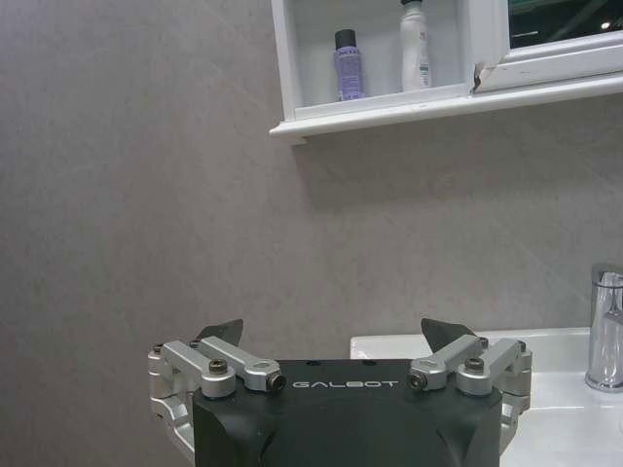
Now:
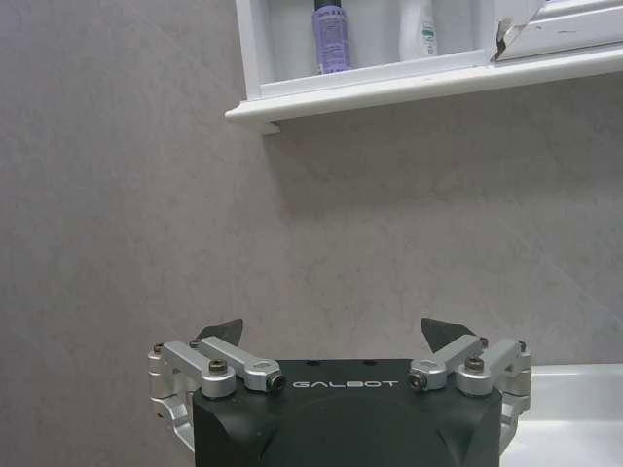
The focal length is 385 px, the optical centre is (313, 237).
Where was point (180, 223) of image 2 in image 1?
[224, 216]
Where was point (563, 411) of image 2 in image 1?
[533, 365]
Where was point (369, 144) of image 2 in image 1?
[378, 153]
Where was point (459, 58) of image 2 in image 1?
[447, 90]
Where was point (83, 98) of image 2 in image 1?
[145, 116]
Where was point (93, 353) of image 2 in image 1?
[149, 325]
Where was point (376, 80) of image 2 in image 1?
[384, 106]
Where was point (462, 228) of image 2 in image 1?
[453, 219]
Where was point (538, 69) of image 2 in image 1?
[505, 99]
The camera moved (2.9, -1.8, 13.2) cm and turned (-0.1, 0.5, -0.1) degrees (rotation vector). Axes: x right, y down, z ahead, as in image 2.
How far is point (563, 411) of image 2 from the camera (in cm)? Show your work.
In image 1: (533, 365)
Lens distortion: small
With the camera's turn undone = (533, 365) rotated by (0.1, -0.5, 0.1) degrees = (528, 364)
Parallax in y = 364 - 411 = -47 px
Pixels from centre = 364 - 237 = 127 px
Depth = (focal length * move down - pixels from centre * move ahead) / parallax = (385 * (-1.8) - 127 * 13.2) / (-47) = (-693 - 1676.4) / (-47) = -2369.4 / (-47) = 50.4 cm
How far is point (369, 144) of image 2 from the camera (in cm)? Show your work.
In image 1: (378, 153)
Lens distortion: small
With the camera's turn undone = (378, 153) rotated by (0.1, -0.5, 0.1) degrees = (375, 153)
Parallax in y = 153 - 144 = 9 px, too small to triangulate
Estimated depth: about 51.5 cm
